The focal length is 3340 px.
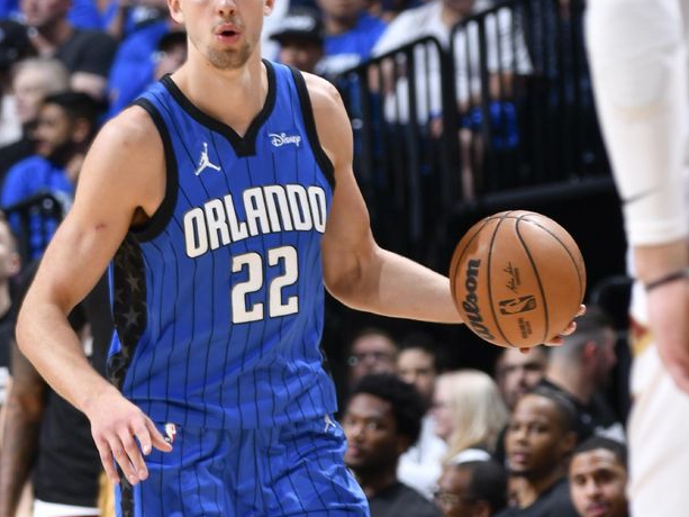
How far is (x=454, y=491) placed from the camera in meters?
14.3

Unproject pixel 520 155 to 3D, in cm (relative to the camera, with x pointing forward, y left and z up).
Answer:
(1757, -93, 54)

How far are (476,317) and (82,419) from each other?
5.56 metres

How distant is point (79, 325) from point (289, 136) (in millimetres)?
4826

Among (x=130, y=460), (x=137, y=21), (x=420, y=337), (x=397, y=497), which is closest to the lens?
(x=130, y=460)

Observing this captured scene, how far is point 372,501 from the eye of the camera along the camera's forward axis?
13.4 metres

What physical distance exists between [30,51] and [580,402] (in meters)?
9.29

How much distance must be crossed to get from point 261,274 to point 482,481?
6.40 meters

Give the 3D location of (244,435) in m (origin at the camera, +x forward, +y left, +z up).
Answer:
(7.78, 0.23, -0.41)

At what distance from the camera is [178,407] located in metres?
7.76

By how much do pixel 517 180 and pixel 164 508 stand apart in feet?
33.0

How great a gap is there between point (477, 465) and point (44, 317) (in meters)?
6.91

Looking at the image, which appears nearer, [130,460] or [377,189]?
[130,460]

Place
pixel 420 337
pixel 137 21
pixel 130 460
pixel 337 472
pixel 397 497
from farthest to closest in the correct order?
pixel 137 21 > pixel 420 337 > pixel 397 497 > pixel 337 472 > pixel 130 460

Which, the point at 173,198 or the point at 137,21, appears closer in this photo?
the point at 173,198

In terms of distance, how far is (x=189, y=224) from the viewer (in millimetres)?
7766

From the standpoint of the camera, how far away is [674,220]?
5.04m

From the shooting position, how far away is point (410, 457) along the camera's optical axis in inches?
644

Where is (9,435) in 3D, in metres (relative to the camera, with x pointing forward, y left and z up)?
(13.68, 1.37, -0.72)

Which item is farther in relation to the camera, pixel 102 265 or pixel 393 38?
pixel 393 38

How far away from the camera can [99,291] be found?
11765 millimetres

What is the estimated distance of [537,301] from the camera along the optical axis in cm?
800

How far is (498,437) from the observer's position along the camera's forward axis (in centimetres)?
1512
